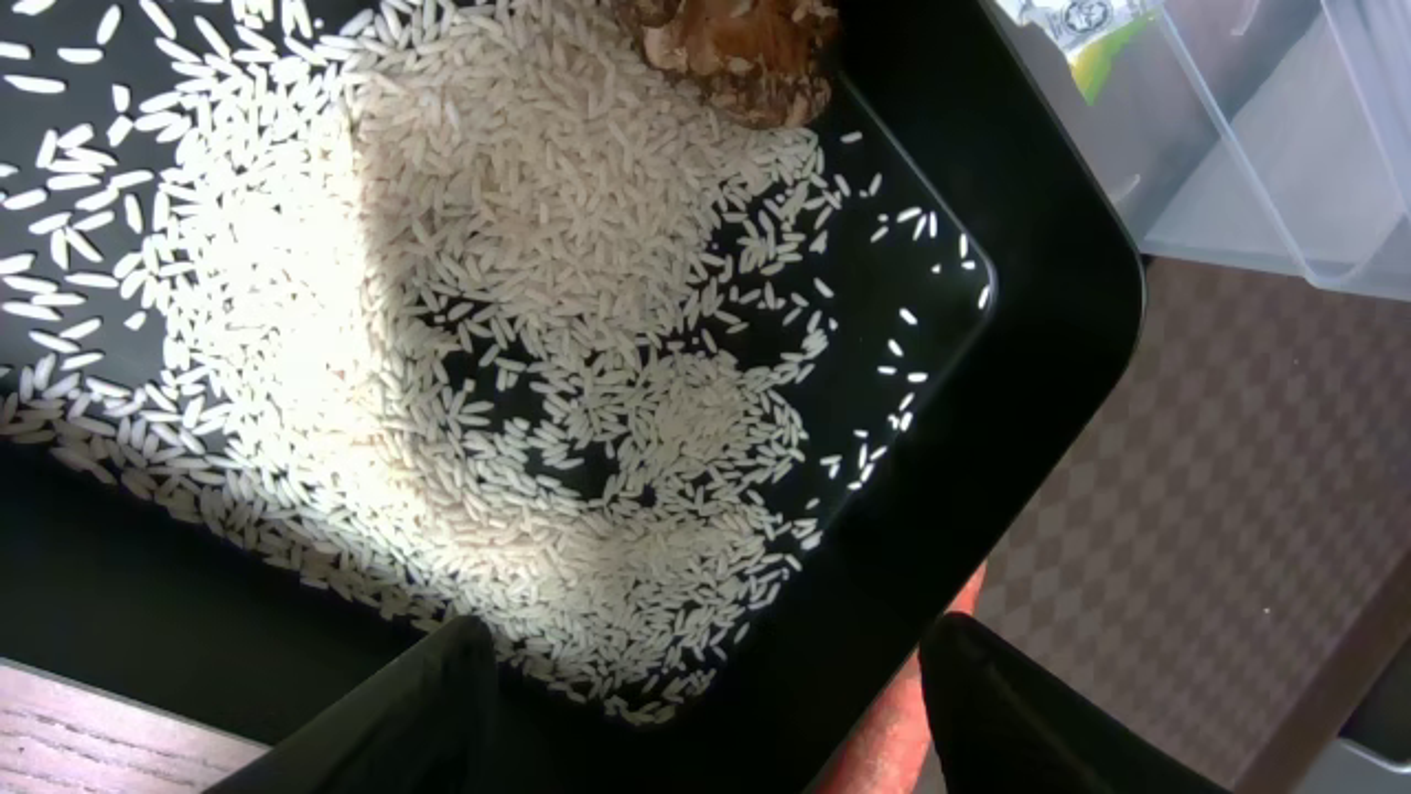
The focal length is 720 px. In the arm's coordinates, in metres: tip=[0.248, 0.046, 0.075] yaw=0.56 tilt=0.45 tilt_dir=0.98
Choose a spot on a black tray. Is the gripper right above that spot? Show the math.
Black tray: at (144, 614)
Going straight down, the gripper lands at: (563, 452)
Offset right in the picture: about -0.079 m
Offset up in the picture: about -0.011 m
Picture right, in the arm's axes = (cos(yaw), sin(yaw)) = (cos(0.56), sin(0.56)) = (0.847, 0.531)
Picture up, in the arm's axes = (-sin(yaw), cos(yaw)) = (-0.531, 0.847)
Move = offset right * picture right + offset up * picture up = -0.079 * (0.847, 0.531) + (-0.011) * (-0.531, 0.847) = (-0.061, -0.051) m
Goal = tip + move = (0.248, 0.046) + (-0.061, -0.051) = (0.187, -0.005) m
Distance to move = sqrt((-0.061)^2 + (-0.051)^2) = 0.080 m
Lined up (within 0.02 m)? 0.080 >= 0.02, so no
